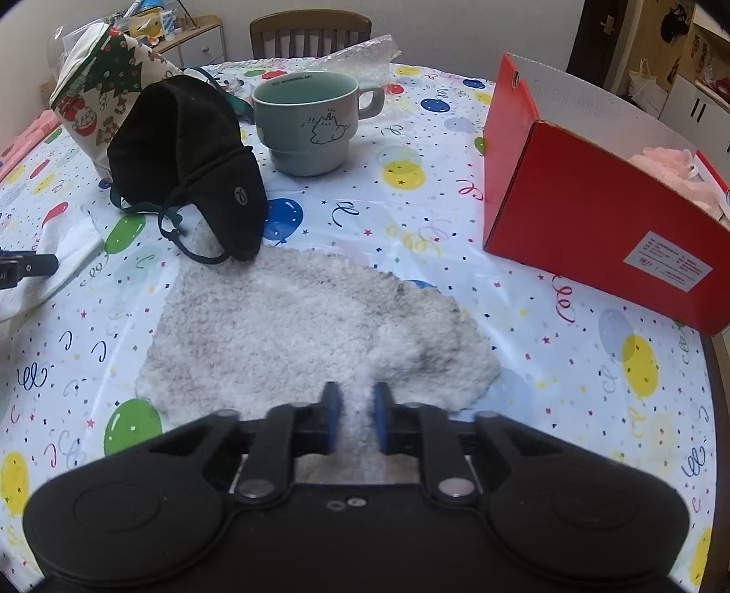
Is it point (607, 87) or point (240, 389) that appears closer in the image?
point (240, 389)

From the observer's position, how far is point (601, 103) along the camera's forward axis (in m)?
0.245

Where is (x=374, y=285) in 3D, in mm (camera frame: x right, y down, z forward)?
(9, -14, 181)

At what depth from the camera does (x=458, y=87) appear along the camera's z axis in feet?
1.342

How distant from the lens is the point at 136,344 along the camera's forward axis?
0.599ft

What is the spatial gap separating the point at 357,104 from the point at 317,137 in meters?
0.045

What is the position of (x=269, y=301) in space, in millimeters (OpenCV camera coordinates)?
(-51, -6, 194)

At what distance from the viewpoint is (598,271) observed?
7.91 inches

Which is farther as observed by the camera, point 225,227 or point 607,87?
point 607,87

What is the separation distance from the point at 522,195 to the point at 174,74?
335 millimetres

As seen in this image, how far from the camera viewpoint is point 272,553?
1.58 inches

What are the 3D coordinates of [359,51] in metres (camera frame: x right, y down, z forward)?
(0.002, -0.319, 0.329)

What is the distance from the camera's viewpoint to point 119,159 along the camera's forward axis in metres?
0.207

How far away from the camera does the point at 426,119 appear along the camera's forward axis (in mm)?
346

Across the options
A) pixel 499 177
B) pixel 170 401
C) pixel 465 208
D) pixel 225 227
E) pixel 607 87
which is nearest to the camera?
pixel 170 401

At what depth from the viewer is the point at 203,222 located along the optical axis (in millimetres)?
222

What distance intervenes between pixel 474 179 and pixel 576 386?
197 mm

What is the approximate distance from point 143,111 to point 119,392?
0.643 ft

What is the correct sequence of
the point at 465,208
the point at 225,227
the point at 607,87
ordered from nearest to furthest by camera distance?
the point at 225,227
the point at 465,208
the point at 607,87

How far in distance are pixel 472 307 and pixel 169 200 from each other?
0.641 feet

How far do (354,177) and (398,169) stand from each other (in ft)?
0.136

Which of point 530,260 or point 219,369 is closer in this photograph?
point 219,369

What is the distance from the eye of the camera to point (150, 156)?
8.31 inches
